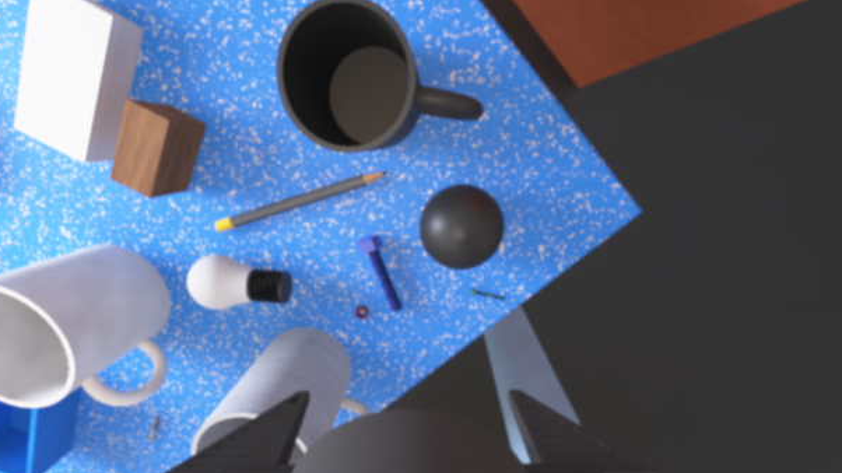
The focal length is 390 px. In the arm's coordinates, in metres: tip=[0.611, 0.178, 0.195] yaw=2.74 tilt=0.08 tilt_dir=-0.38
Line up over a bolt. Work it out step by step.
Bolt: at (381, 269)
Spot straight below the gripper: (423, 268)
Error right in the picture ≈ -0.032 m
Error up in the picture ≈ 0.003 m
Picture right, in the arm's axes = (cos(yaw), sin(yaw)) = (cos(2.74), sin(2.74)) = (-0.920, 0.391)
Picture up, in the arm's axes = (-sin(yaw), cos(yaw)) = (-0.391, -0.920)
Move = error right * picture right + error up * picture up = -0.032 * (-0.920, 0.391) + 0.003 * (-0.391, -0.920) = (0.028, -0.015) m
New position = tip + move = (0.611, 0.178) + (0.028, -0.015) = (0.639, 0.163) m
Length of the move = sqrt(0.028^2 + (-0.015)^2) = 0.032 m
Lined up before the move (within 0.02 m)? 0.032 >= 0.02, so no
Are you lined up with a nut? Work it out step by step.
Nut: at (358, 314)
Spot straight below the gripper: (423, 268)
Error right in the picture ≈ -0.052 m
Error up in the picture ≈ -0.038 m
Picture right, in the arm's axes = (cos(yaw), sin(yaw)) = (cos(2.74), sin(2.74)) = (-0.920, 0.391)
Picture up, in the arm's axes = (-sin(yaw), cos(yaw)) = (-0.391, -0.920)
Move = error right * picture right + error up * picture up = -0.052 * (-0.920, 0.391) + (-0.038) * (-0.391, -0.920) = (0.063, 0.015) m
New position = tip + move = (0.611, 0.178) + (0.063, 0.015) = (0.674, 0.193) m
Length of the move = sqrt(0.063^2 + 0.015^2) = 0.065 m
Lined up (within 0.02 m)? 0.065 >= 0.02, so no
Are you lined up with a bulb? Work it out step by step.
Bulb: at (237, 283)
Spot straight below the gripper: (423, 268)
Error right in the picture ≈ -0.134 m
Error up in the picture ≈ -0.002 m
Picture right, in the arm's axes = (cos(yaw), sin(yaw)) = (cos(2.74), sin(2.74)) = (-0.920, 0.391)
Picture up, in the arm's axes = (-sin(yaw), cos(yaw)) = (-0.391, -0.920)
Move = error right * picture right + error up * picture up = -0.134 * (-0.920, 0.391) + (-0.002) * (-0.391, -0.920) = (0.124, -0.051) m
New position = tip + move = (0.611, 0.178) + (0.124, -0.051) = (0.735, 0.127) m
Length of the move = sqrt(0.124^2 + (-0.051)^2) = 0.134 m
Lined up (within 0.02 m)? 0.134 >= 0.02, so no
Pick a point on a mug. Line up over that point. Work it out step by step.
Mug: at (283, 377)
Spot straight below the gripper: (423, 268)
Error right in the picture ≈ -0.090 m
Error up in the picture ≈ -0.054 m
Picture right, in the arm's axes = (cos(yaw), sin(yaw)) = (cos(2.74), sin(2.74)) = (-0.920, 0.391)
Picture up, in the arm's axes = (-sin(yaw), cos(yaw)) = (-0.391, -0.920)
Move = error right * picture right + error up * picture up = -0.090 * (-0.920, 0.391) + (-0.054) * (-0.391, -0.920) = (0.104, 0.014) m
New position = tip + move = (0.611, 0.178) + (0.104, 0.014) = (0.715, 0.192) m
Length of the move = sqrt(0.104^2 + 0.014^2) = 0.105 m
Lined up before the move (within 0.02 m)? 0.105 >= 0.02, so no
